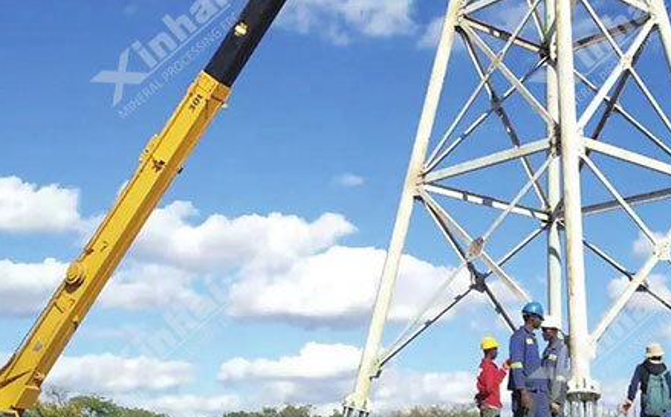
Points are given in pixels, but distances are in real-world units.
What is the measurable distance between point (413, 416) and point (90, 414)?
15.9 m

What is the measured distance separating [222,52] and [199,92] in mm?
628

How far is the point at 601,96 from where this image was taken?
13882 mm

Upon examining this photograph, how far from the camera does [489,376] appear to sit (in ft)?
38.5

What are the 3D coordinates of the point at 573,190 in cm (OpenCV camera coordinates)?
(295, -23, 1241)

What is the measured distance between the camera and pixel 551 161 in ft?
45.2

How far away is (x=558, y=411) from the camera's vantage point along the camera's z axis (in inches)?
450

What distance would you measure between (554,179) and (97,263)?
23.2 feet

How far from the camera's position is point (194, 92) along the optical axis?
43.2ft

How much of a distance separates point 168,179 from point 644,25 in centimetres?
751

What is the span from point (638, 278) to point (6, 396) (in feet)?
27.1

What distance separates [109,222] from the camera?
12981 mm

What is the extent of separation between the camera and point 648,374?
11547mm

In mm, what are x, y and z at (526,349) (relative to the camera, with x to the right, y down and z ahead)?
(2118, 1559, 11174)

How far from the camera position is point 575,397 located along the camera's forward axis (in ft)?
38.3

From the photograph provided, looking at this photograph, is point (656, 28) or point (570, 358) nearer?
point (570, 358)

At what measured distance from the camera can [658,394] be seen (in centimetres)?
1143

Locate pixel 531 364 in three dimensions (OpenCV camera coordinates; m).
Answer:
(2.16, 1.72, 11.14)

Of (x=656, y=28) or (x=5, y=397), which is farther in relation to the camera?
(x=656, y=28)

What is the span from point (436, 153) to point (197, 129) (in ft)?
12.2
